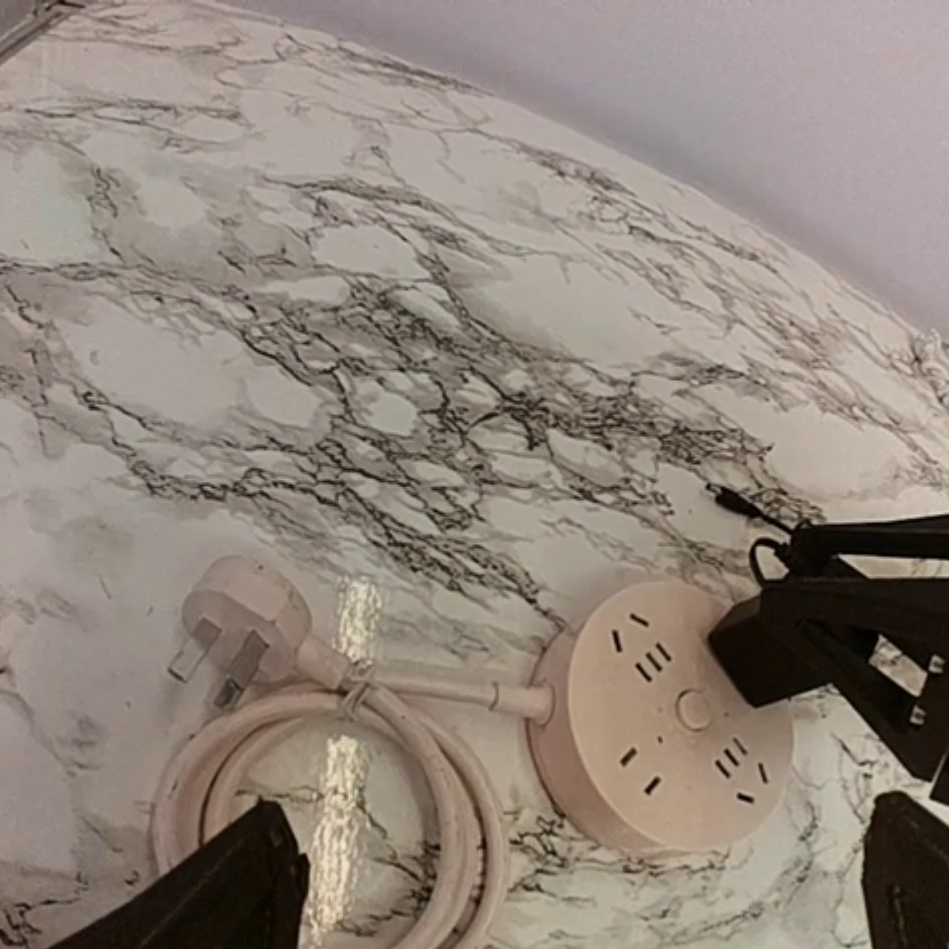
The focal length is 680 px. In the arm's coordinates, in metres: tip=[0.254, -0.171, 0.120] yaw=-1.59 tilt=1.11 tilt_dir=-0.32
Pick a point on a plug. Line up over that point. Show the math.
Plug: at (249, 621)
Where the gripper would land: (389, 864)
Error right in the picture ≈ -0.053 m
Error up in the picture ≈ 0.060 m
Picture right, in the arm's axes = (cos(yaw), sin(yaw)) = (cos(-1.59), sin(-1.59)) = (-0.019, -1.000)
Picture up, in the arm's axes = (-sin(yaw), cos(yaw)) = (1.000, -0.019)
Move = error right × picture right + error up × picture up = -0.053 × (-0.019, -1.000) + 0.060 × (1.000, -0.019) = (0.061, 0.052) m
Target = tip + move = (0.254, -0.171) + (0.061, 0.052) = (0.315, -0.119) m
Length of the move = √(0.061² + 0.052²) = 0.080 m
Lined up before the move (within 0.02 m)? 0.080 ≥ 0.02, so no
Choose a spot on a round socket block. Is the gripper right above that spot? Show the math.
Round socket block: at (653, 755)
Where the gripper would land: (389, 864)
Error right in the picture ≈ 0.078 m
Error up in the picture ≈ 0.039 m
Picture right, in the arm's axes = (cos(yaw), sin(yaw)) = (cos(-1.59), sin(-1.59)) = (-0.019, -1.000)
Picture up, in the arm's axes = (-sin(yaw), cos(yaw)) = (1.000, -0.019)
Move = error right × picture right + error up × picture up = 0.078 × (-0.019, -1.000) + 0.039 × (1.000, -0.019) = (0.038, -0.079) m
Target = tip + move = (0.254, -0.171) + (0.038, -0.079) = (0.292, -0.250) m
Length of the move = √(0.038² + (-0.079)²) = 0.088 m
Lined up (within 0.02 m)? 0.088 ≥ 0.02, so no
